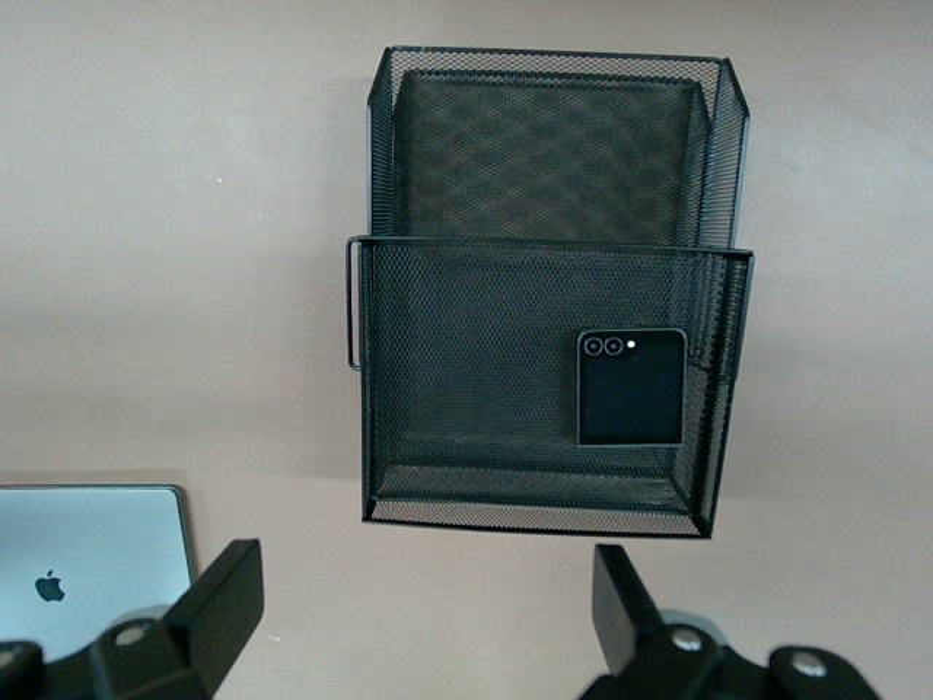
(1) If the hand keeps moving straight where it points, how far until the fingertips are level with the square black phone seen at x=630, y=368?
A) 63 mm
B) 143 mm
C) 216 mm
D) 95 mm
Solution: C
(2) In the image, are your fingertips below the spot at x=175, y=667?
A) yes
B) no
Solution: B
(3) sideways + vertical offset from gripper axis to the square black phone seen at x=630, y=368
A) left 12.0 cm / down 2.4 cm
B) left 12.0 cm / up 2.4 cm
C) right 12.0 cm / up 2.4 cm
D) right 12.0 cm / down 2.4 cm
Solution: C
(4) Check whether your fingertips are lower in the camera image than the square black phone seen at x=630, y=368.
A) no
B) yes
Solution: B
